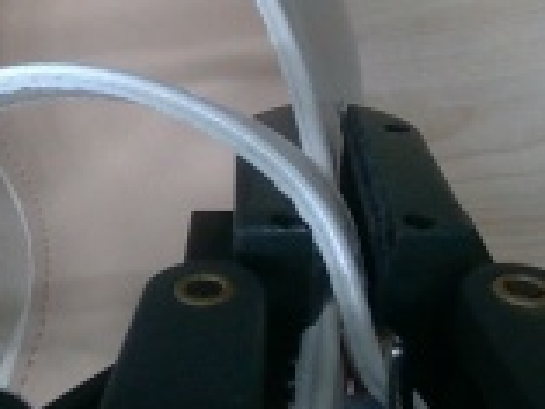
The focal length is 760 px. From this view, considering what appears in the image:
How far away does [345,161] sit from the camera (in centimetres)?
10.5

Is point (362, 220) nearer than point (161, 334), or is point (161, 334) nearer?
point (161, 334)

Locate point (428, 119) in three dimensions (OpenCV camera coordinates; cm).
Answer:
(5.0, -2.7, 24.1)

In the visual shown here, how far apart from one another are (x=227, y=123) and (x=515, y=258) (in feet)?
0.526

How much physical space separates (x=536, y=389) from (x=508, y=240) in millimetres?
173

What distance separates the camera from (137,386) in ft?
0.202

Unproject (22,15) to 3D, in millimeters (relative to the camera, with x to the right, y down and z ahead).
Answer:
(-54, -41, 157)

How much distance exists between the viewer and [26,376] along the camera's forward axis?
0.562ft

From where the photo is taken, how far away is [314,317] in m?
0.085

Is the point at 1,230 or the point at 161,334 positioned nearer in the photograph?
the point at 161,334

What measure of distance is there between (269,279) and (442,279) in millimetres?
18

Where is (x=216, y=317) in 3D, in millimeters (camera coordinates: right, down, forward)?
(-5, 10, 71)

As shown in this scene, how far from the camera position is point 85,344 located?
6.71 inches

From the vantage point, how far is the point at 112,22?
15.8 cm

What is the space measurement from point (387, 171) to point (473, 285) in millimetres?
21

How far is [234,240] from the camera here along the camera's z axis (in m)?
0.084

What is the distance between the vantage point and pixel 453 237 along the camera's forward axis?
7.9 cm

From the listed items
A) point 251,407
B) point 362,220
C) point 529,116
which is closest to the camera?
point 251,407

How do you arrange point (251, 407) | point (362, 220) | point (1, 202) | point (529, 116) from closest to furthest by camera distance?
point (251, 407)
point (362, 220)
point (1, 202)
point (529, 116)

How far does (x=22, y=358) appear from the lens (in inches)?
6.71

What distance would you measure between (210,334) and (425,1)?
20.6cm

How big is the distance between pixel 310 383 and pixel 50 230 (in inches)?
4.11
